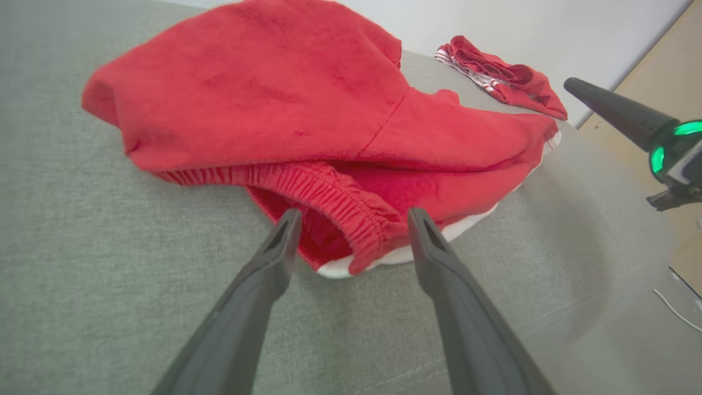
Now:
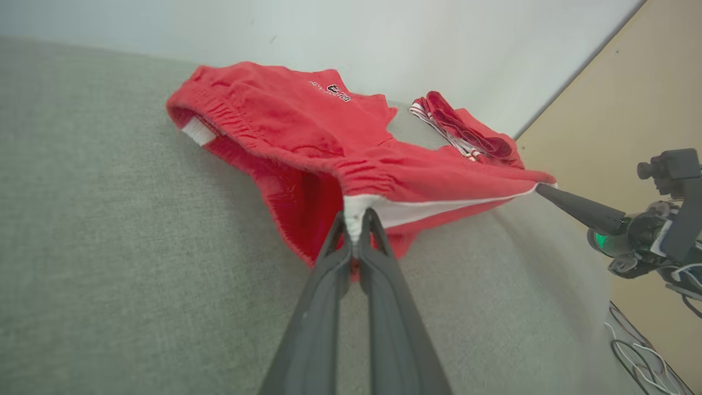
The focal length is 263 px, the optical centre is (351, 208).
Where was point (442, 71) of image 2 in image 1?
[483, 32]
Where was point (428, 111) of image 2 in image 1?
[451, 55]
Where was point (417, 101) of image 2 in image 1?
[441, 47]
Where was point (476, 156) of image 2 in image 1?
[495, 85]
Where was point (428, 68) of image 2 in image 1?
[465, 29]
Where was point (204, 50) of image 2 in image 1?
hidden
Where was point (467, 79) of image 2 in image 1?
[513, 42]
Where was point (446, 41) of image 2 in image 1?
out of view
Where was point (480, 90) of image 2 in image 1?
[530, 54]
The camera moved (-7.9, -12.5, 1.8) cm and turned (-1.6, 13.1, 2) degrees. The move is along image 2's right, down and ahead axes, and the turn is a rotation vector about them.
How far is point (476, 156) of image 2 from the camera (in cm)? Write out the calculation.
Same point in image 1: (495, 85)
Lens distortion: small
Without the rotation = (495, 85) rotated by (1.6, -13.1, -2) degrees = (422, 84)
Shift in y = 84 - 156 = -72 px
Pixels from centre = 84 - 208 = -124 px
Depth = (focal length * move down - pixels from centre * move ahead) / shift = (263 * (-12.5) - (-124) * 1.8) / (-72) = (-3287.5 - (-223.2)) / (-72) = -3064.3 / (-72) = 42.6 cm
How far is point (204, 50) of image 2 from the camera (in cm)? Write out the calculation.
Same point in image 1: hidden, so can't triangulate
Depth ≈ 42.1 cm
